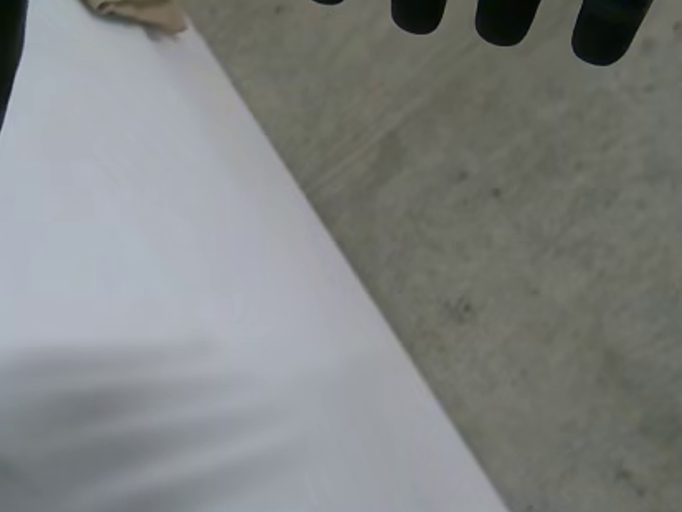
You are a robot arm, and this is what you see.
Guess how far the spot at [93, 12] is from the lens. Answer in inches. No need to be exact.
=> 21 inches.
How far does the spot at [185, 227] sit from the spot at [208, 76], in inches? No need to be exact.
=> 14 inches.
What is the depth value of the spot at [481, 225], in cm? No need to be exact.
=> 66 centimeters.
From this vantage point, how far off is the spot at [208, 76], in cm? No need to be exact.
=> 73 centimeters.
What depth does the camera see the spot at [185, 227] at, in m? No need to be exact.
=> 0.43 meters.
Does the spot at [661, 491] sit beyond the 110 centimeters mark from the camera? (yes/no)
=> No.
